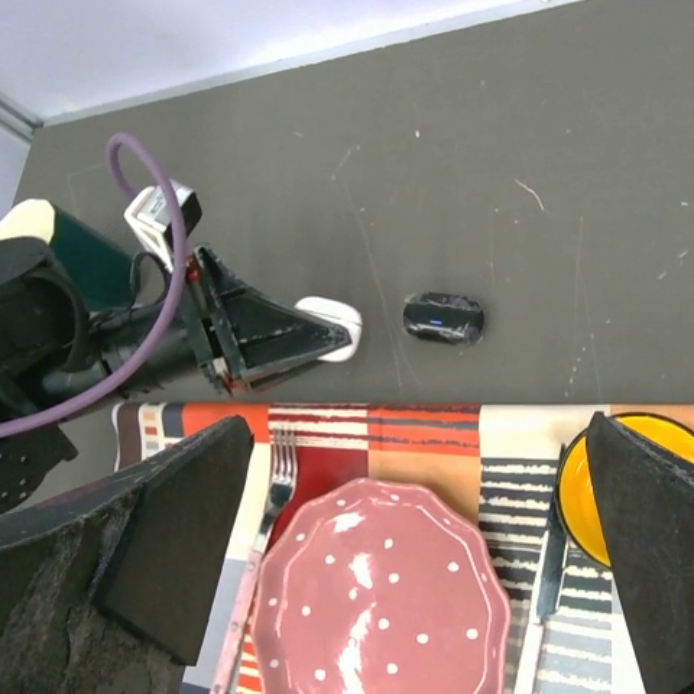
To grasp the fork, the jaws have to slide left.
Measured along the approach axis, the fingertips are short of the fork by 13.7 cm.
